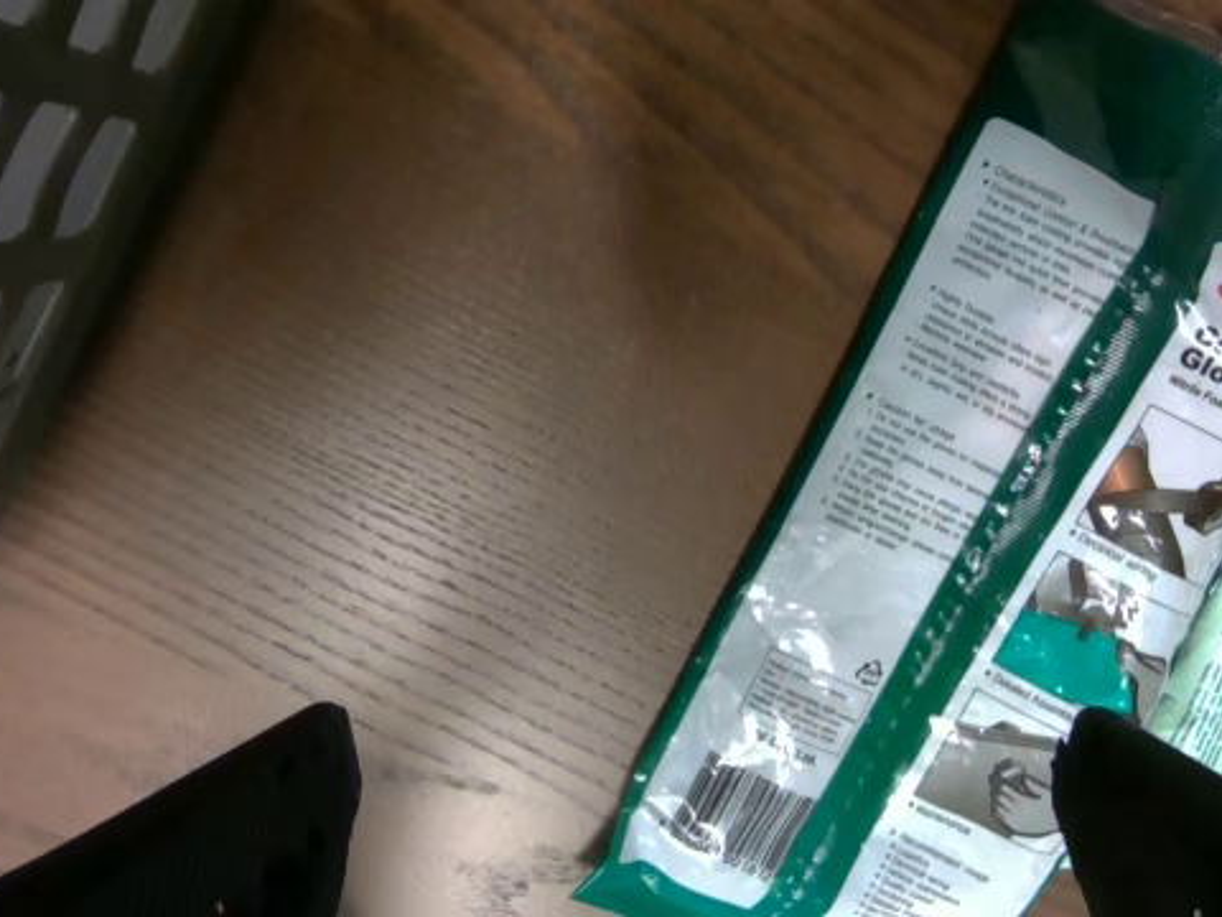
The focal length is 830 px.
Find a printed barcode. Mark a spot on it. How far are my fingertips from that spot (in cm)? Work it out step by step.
Where the fingertips would meet: pixel (693, 752), depth ≈ 9.5 cm
Printed barcode: pixel (742, 816), depth ≈ 25.1 cm
Forward = object depth - fingertip depth = 25.1 - 9.5 = 15.6 cm
Right of the fingertips ≈ 1.3 cm
Down from the fingertips ≈ 7.5 cm
Total distance = √(forward² + right² + down²) = √(15.6² + 1.3² + 7.5²) = 17.4 cm
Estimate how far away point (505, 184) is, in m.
0.22
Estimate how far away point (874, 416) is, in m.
0.23
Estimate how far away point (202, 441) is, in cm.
22.5
